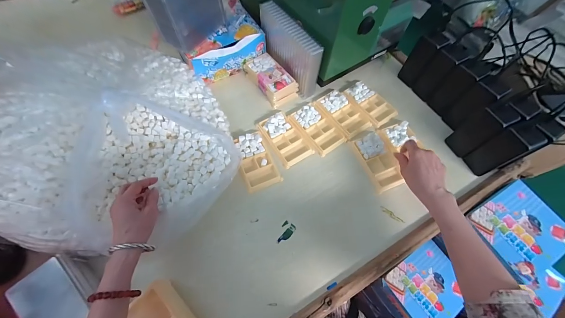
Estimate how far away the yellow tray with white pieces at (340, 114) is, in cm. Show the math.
Endpoints: (323, 92), (361, 132)
Physical span ≈ 13.7 cm
Span in pixels = √((361 - 323)² + (132 - 92)²) = 55 px
Focal length ≈ 240 px
Distance = focal length × physical span / span in pixels = 240 × 13.7 / 55 = 59.8 cm
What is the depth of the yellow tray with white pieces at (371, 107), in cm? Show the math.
Endpoints: (353, 84), (388, 121)
Physical span ≈ 13.1 cm
Span in pixels = √((388 - 353)² + (121 - 84)²) = 51 px
Distance = focal length × physical span / span in pixels = 240 × 13.1 / 51 = 61.6 cm
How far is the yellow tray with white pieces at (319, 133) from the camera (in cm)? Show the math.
Endpoints: (298, 106), (334, 148)
Physical span ≈ 13.4 cm
Span in pixels = √((334 - 298)² + (148 - 106)²) = 55 px
Distance = focal length × physical span / span in pixels = 240 × 13.4 / 55 = 58.5 cm
